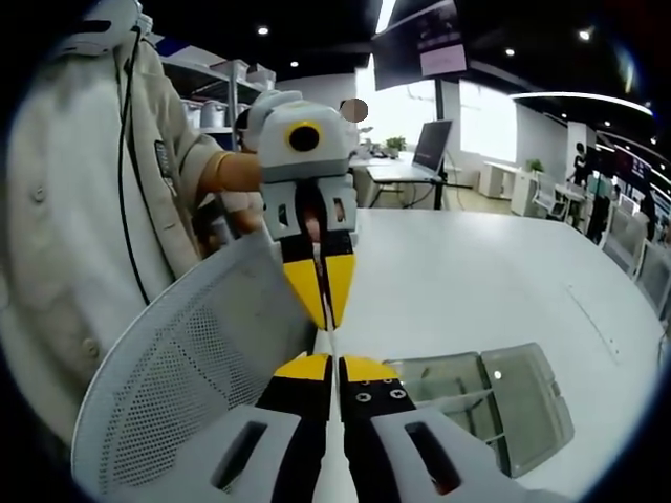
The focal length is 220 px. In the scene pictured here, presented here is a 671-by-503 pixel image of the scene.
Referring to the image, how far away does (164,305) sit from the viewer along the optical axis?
15.0 cm

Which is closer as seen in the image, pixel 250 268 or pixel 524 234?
pixel 250 268

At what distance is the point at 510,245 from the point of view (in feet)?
1.610

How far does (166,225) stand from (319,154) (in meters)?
0.189

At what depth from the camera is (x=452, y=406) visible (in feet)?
0.552

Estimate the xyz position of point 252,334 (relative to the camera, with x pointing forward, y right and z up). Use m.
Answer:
(0.230, -0.096, -0.090)

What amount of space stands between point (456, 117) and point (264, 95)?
516.6cm

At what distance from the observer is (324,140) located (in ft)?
0.505

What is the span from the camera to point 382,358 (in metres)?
0.255

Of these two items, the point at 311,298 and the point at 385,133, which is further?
the point at 385,133

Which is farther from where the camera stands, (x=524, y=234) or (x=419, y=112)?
(x=419, y=112)

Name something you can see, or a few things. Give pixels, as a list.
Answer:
- box [529,402]

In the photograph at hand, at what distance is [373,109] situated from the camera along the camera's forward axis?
3.805 metres

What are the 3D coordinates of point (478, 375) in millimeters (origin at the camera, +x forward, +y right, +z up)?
(182, 158, -133)

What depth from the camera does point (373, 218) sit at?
2.231 feet

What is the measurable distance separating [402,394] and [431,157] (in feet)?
3.024

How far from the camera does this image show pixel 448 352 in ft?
0.818

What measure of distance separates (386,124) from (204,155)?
4.559 metres
